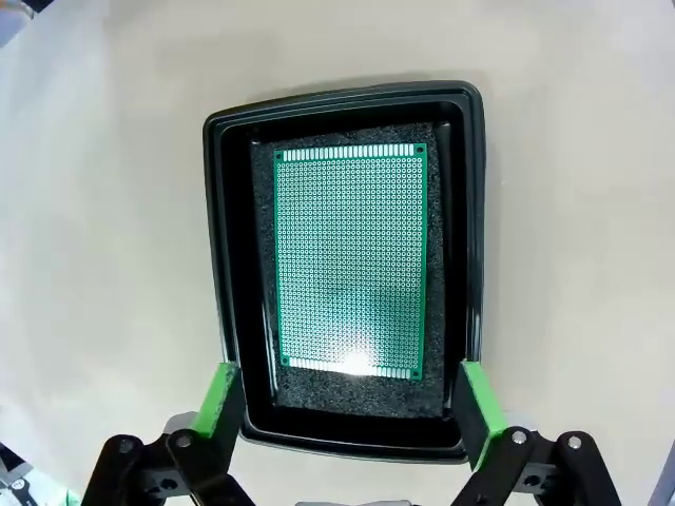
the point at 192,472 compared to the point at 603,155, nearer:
The point at 192,472
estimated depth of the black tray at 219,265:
19.6 cm
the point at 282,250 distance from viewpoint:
20.4 cm
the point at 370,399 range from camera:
20.7 cm
